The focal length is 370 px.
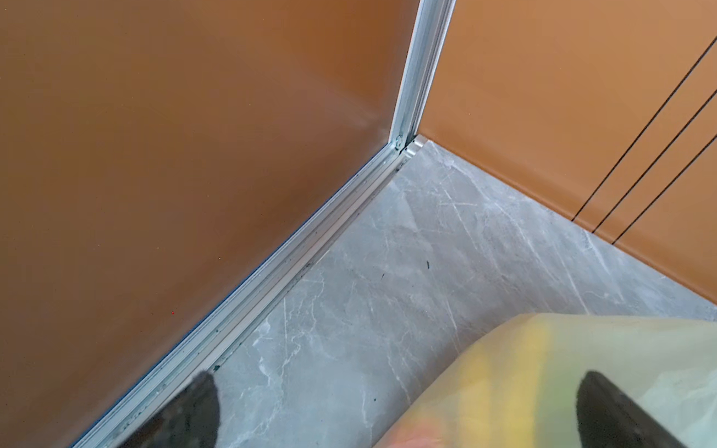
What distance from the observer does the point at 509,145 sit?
60.6cm

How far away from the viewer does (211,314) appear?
463 millimetres

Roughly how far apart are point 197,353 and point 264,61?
0.291m

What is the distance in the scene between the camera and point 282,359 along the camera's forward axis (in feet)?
1.360

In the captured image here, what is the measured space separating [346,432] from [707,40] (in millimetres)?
573

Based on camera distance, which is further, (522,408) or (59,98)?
(522,408)

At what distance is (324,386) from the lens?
0.403 m

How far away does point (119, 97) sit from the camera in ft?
0.790

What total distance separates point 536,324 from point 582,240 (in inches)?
10.83

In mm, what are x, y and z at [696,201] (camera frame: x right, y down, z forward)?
(489, -29, 481)

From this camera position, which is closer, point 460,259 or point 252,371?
point 252,371

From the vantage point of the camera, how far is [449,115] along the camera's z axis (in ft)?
2.109

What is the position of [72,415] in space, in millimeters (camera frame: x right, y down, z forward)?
(-244, 152, 369)

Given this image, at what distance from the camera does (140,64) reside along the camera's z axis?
0.238 metres

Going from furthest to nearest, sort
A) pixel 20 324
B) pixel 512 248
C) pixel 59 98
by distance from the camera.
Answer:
pixel 512 248 → pixel 20 324 → pixel 59 98

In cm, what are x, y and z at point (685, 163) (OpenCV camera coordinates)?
(45.7, -7.8, 46.2)

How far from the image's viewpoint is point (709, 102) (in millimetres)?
407

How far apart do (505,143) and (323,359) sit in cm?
43.7

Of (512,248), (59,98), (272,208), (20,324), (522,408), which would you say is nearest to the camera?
(59,98)

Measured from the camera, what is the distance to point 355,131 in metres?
0.547

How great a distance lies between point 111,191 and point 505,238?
0.481 m

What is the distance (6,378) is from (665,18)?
2.284ft
